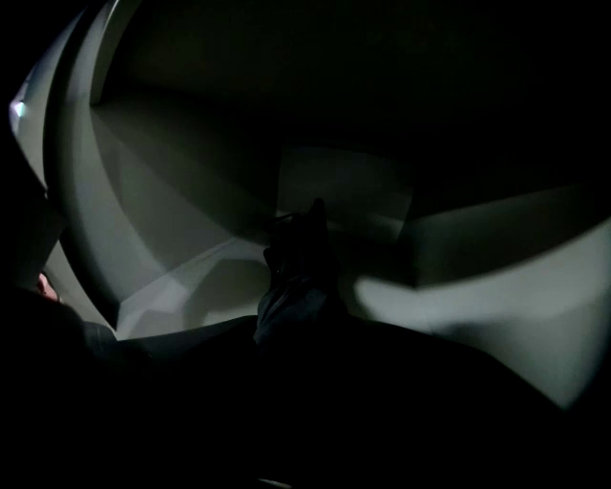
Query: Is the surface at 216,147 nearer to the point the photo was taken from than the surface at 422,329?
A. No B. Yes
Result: A.
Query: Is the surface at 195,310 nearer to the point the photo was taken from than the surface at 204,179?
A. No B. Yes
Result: B.
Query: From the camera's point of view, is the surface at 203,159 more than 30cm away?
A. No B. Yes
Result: A.
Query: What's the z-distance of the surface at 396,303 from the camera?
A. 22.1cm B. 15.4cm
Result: B.
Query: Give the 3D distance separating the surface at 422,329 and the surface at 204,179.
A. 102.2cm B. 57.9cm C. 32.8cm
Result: C.
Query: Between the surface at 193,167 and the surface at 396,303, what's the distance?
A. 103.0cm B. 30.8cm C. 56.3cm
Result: B.
